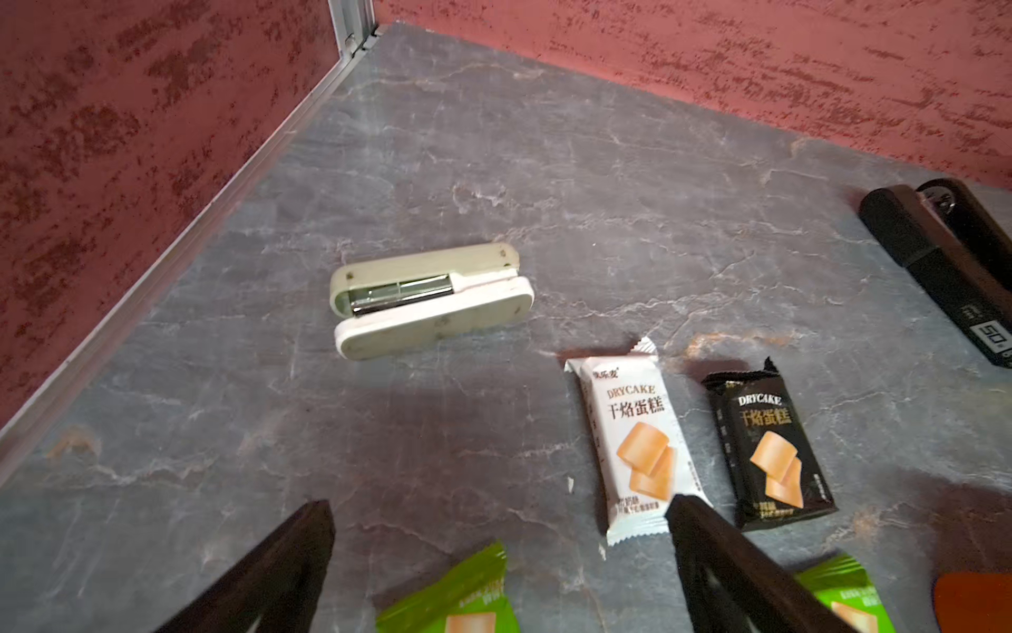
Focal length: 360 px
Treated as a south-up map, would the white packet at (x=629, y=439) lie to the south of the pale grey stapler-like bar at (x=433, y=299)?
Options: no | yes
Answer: no
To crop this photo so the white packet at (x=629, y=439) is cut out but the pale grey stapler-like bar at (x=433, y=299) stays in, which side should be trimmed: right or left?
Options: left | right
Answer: right
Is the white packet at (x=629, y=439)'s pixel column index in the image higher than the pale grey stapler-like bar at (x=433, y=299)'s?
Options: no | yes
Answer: yes
